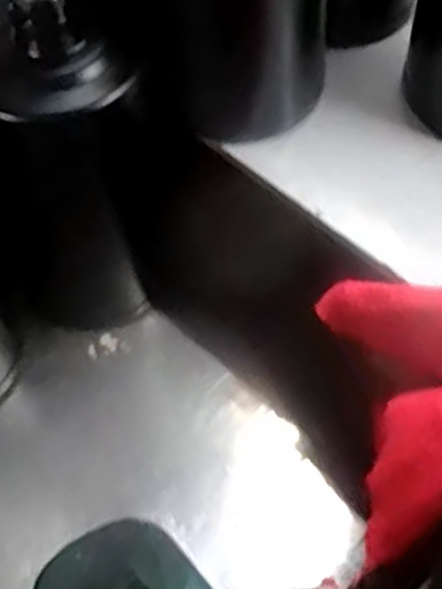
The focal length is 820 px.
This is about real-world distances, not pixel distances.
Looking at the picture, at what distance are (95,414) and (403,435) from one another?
0.168m

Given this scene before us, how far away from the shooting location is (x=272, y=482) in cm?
41.1

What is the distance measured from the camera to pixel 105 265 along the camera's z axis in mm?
427

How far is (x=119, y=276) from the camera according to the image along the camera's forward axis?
0.432 m

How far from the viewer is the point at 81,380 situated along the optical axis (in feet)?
1.444

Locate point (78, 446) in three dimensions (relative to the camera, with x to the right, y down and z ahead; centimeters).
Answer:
(-6.7, 7.0, 42.2)

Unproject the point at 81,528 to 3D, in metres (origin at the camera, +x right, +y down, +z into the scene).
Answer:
(-0.061, 0.100, 0.398)

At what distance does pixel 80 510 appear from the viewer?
1.325 ft

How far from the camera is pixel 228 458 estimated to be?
41.6 cm

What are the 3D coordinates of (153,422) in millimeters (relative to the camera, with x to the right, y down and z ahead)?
(-32, 60, 428)

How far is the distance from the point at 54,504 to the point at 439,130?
0.246 meters

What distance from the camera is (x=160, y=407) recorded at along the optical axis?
0.433 metres

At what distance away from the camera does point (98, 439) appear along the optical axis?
0.424 m

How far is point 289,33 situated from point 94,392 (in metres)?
0.210

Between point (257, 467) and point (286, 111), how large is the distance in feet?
0.561

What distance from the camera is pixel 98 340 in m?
0.448
